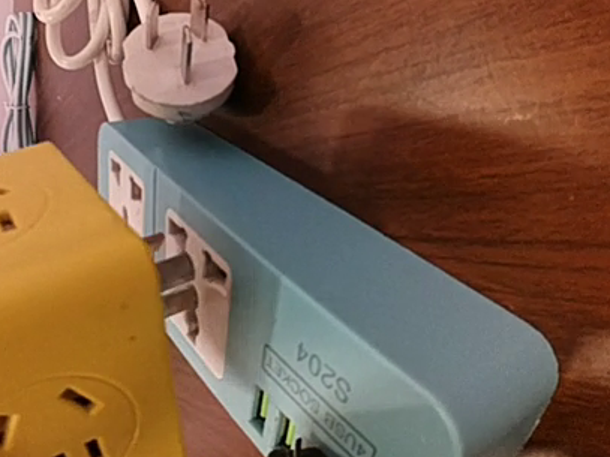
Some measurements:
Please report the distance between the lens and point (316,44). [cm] It's 11.9 cm away.
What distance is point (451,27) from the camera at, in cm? About 8.9 cm from the camera.
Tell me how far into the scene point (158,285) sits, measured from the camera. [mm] About 74 mm.
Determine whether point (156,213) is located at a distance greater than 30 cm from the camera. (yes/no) No
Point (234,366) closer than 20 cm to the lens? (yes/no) Yes
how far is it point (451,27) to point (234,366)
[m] Approximately 0.085 m.
